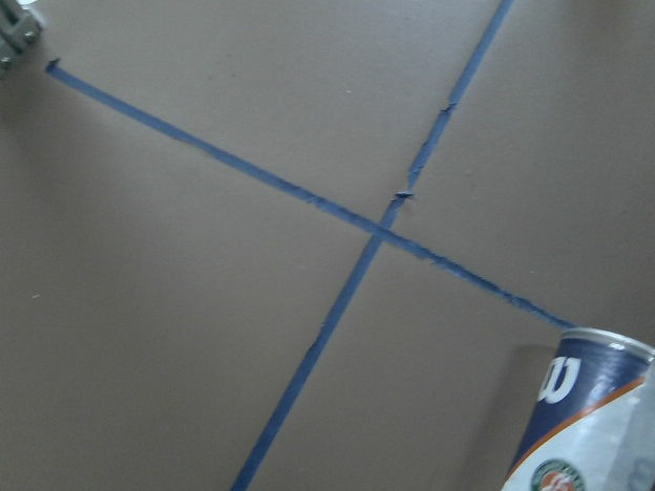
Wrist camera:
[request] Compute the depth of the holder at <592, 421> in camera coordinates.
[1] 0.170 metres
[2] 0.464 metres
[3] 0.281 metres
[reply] [3] 0.281 metres
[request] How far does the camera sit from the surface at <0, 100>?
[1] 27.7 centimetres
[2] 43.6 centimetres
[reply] [2] 43.6 centimetres
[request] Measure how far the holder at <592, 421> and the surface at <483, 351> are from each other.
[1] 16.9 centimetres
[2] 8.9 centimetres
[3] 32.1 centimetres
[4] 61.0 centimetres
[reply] [2] 8.9 centimetres
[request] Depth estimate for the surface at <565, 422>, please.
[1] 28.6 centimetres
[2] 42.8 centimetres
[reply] [1] 28.6 centimetres
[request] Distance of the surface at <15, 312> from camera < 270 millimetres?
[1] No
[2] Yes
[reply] [1] No
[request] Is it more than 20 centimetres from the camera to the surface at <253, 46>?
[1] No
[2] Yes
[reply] [2] Yes
